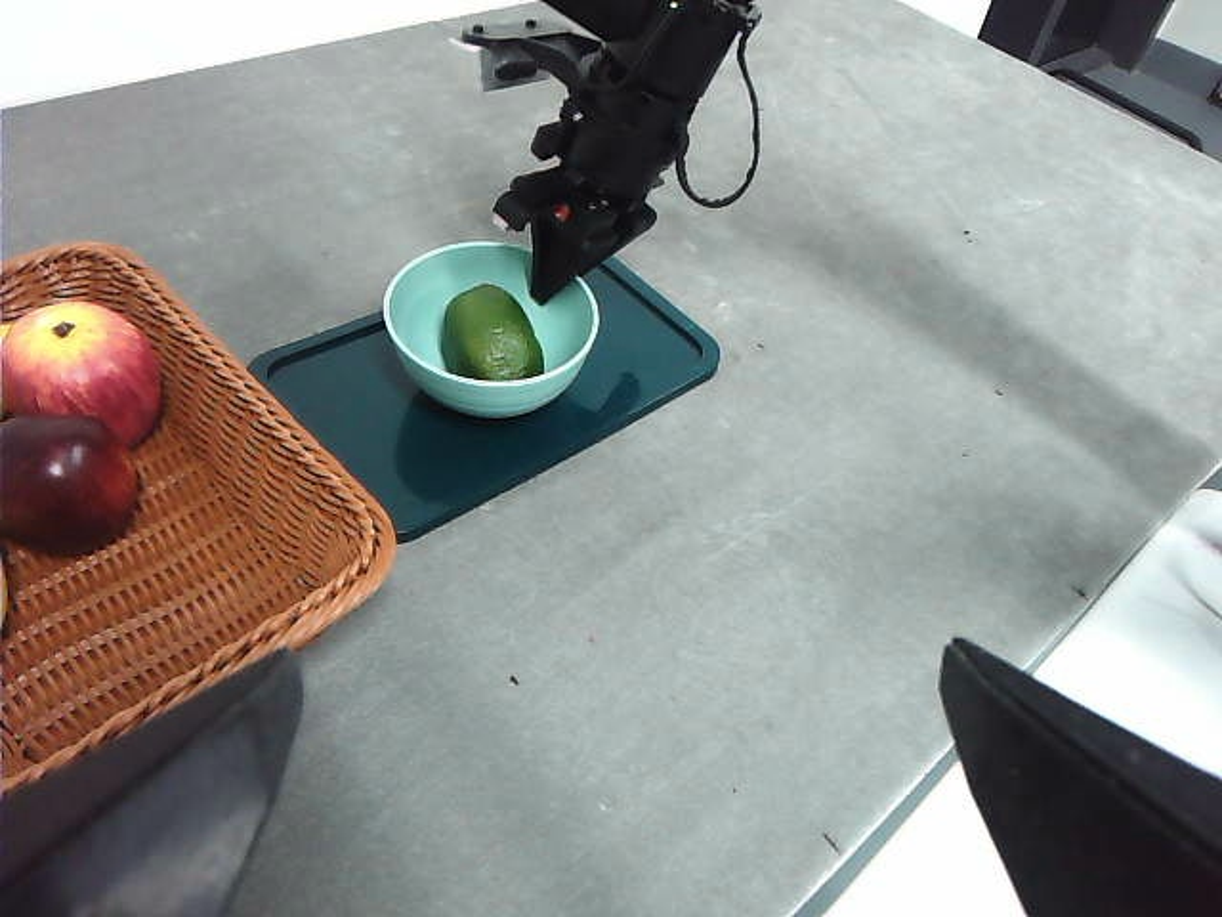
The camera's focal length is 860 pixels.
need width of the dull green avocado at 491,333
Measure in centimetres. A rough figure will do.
5
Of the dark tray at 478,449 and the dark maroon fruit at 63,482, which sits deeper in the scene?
dark tray
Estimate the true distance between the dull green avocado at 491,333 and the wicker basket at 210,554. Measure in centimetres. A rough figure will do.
19
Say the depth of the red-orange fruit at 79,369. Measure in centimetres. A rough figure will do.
41
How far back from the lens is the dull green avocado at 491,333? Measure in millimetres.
502
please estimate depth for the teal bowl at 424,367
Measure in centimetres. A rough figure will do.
47
